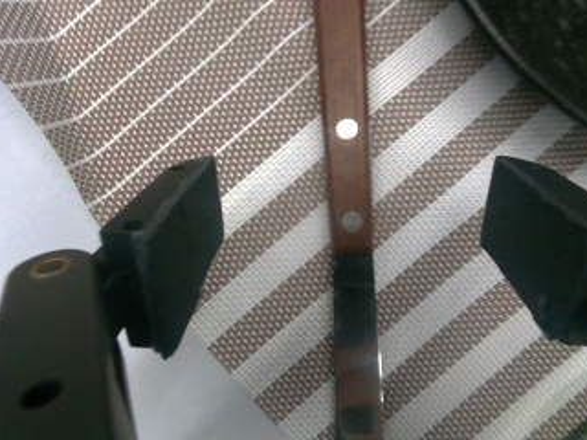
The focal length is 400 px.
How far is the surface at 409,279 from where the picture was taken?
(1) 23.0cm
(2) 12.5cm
2
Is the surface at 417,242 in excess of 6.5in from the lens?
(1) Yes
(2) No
2
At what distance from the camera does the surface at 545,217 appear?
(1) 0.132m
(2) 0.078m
2
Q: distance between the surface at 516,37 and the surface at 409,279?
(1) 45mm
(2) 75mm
2
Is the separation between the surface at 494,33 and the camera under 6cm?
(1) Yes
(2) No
2
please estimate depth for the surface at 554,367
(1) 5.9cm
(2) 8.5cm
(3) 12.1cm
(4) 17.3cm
3
